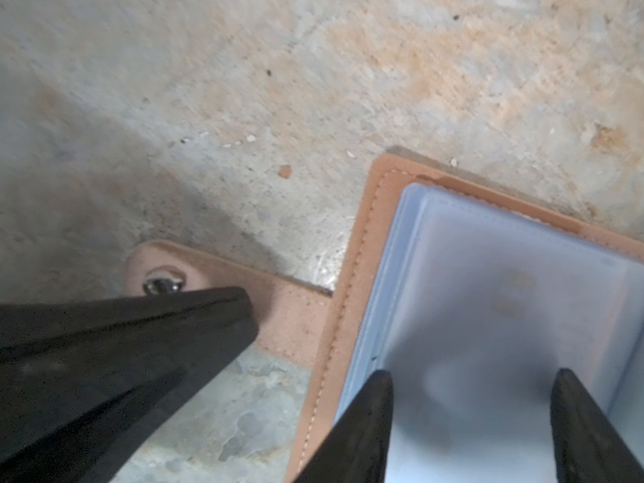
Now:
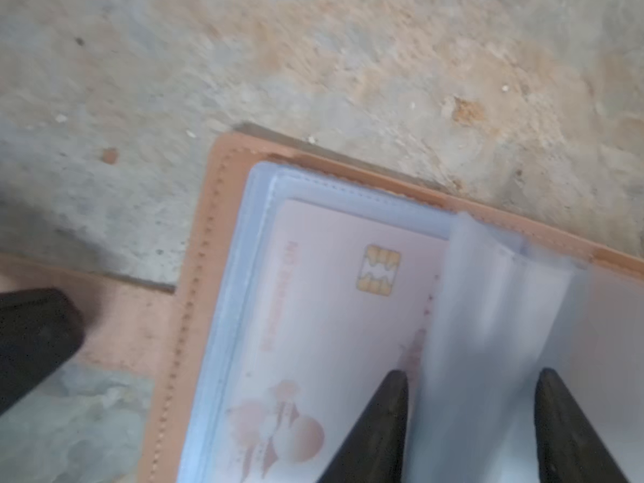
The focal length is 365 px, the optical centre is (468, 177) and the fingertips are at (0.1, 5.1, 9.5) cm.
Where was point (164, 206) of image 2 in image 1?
[325, 217]
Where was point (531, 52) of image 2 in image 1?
out of view
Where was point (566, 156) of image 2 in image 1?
out of view
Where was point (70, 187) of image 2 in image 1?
[254, 197]
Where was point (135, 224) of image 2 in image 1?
[300, 232]
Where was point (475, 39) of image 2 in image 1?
[620, 64]
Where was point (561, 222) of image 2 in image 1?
out of view
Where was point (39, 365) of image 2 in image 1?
[229, 351]
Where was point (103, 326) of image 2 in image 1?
[271, 319]
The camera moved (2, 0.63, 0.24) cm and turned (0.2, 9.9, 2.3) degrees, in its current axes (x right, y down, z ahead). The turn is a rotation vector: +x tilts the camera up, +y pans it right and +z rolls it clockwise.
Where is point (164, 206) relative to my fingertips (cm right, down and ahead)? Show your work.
Match in image 1: (325, 217)
Lens distortion: small
Corrected for the turn = (325, 217) rotated by (-0.2, -9.9, -2.3) degrees = (248, 229)
Disparity in x = 248 − 164 = 84 px
Pixels from centre = 248 − 468 = -220 px
Depth = (focal length × move right − pixels from centre × move ahead) / disparity = (365 × 2 − (-220) × 0.24) / 84 = (730 − (-52.8)) / 84 = 782.8 / 84 = 9.3 cm
Right of the camera = (x − centre x) × depth / focal length = (164 − 468) × 9.3 / 365 = -7.7 cm
Down from the camera = (y − centre y) × depth / focal length = (206 − 177) × 9.3 / 365 = 0.7 cm
From the fingertips = (right, down, depth) − fingertips = (-7.7, 0.7, 9.3) − (0.1, 5.1, 9.5) = (-7.8, -4.4, -0.2) cm
Is that point where the fingertips would close? no
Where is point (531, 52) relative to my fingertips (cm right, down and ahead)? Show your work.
Match in image 1: out of view, so can't triangulate
Estimated depth ≈ 10.2 cm
Right of the camera ≈ 1.8 cm
Down from the camera ≈ -3.3 cm
From the fingertips = (right, down, depth) − fingertips = (1.8, -3.3, 10.2) − (0.1, 5.1, 9.5) = (1.7, -8.4, 0.7) cm
Is that point where the fingertips would close? no
